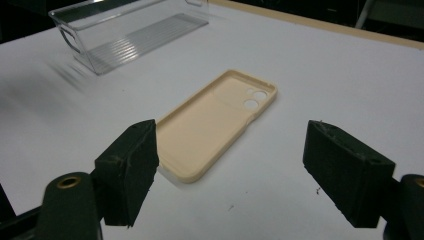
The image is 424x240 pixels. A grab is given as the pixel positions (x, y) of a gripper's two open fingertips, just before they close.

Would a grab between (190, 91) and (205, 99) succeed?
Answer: Yes

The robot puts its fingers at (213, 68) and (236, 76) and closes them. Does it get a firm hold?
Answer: No

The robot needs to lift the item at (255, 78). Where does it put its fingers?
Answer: [[182, 93], [206, 104]]

